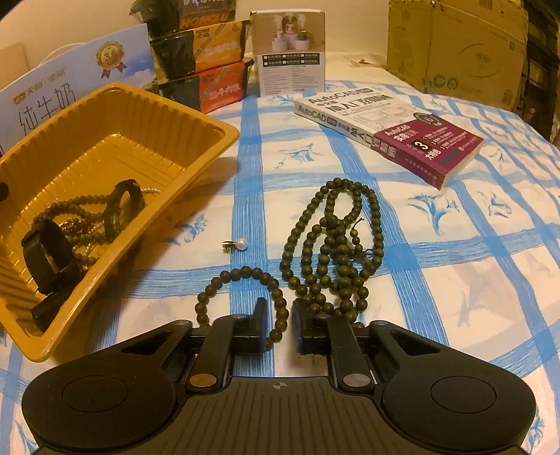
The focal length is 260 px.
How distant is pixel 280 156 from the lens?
29.5 cm

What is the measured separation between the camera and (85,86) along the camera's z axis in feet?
0.803

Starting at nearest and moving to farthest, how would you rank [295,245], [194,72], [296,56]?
[295,245] < [194,72] < [296,56]

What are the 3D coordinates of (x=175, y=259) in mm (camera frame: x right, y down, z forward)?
(-84, 14, 201)

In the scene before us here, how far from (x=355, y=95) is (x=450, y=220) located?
308 millimetres

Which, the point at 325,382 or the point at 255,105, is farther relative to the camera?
the point at 255,105

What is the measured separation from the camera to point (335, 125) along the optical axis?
1.107 ft

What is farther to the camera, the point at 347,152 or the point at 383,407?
the point at 347,152

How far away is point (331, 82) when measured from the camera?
545 mm

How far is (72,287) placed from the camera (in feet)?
0.493

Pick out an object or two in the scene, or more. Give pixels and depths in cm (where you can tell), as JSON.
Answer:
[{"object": "long dark bead necklace", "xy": [336, 245]}, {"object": "AutoCAD book", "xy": [385, 130], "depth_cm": 30.1}, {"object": "white box", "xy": [291, 53], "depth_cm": 39.8}, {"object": "small dark bead bracelet", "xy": [242, 271]}, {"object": "black watch", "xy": [46, 252]}, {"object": "pearl earring", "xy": [240, 244], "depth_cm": 20.1}]

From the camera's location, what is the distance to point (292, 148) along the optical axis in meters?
0.306

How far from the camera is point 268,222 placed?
22.3 cm

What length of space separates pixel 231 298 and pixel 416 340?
12.9 cm

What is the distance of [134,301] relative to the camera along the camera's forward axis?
17.5 centimetres

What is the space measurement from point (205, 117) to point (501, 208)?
356mm

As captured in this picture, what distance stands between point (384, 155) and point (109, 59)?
416mm

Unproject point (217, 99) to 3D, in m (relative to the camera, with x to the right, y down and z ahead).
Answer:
(-0.117, -0.268, 0.431)
